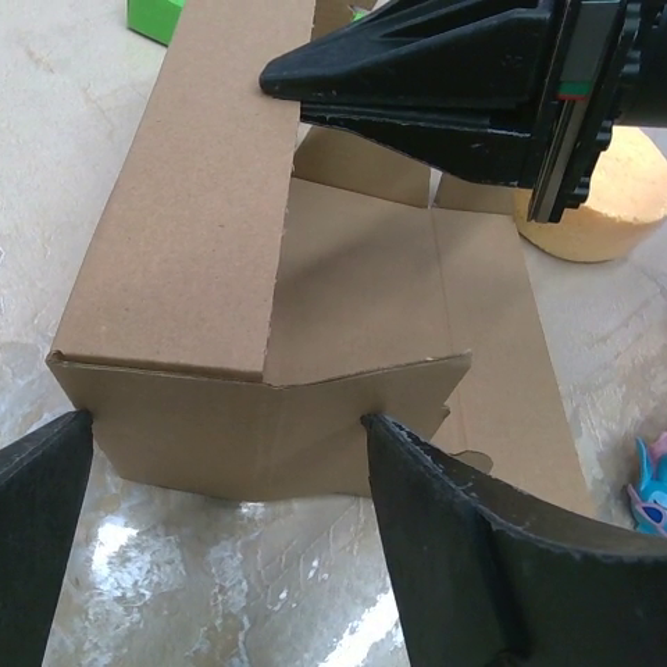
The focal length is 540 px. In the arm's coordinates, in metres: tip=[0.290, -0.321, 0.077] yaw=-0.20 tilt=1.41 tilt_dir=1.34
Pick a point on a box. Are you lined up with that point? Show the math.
Box: at (267, 298)
Where the gripper would land if it went straight down: (229, 427)
Gap right in the image: about 0.003 m
Gap up in the image: about 0.017 m
Image right, in the arm's axes = (cos(yaw), sin(yaw)) = (cos(-0.20), sin(-0.20)) = (0.980, -0.199)
Image up, in the arm's axes = (-sin(yaw), cos(yaw)) = (0.199, 0.980)
Move = gap right * image right + gap up * image up = 0.003 * (0.980, -0.199) + 0.017 * (0.199, 0.980) = (0.006, 0.016) m
New position = tip + move = (0.290, -0.321) + (0.006, 0.016) = (0.296, -0.305) m
Length of the move = sqrt(0.006^2 + 0.016^2) = 0.017 m
Lined up (within 0.02 m)? 0.017 < 0.02, so yes
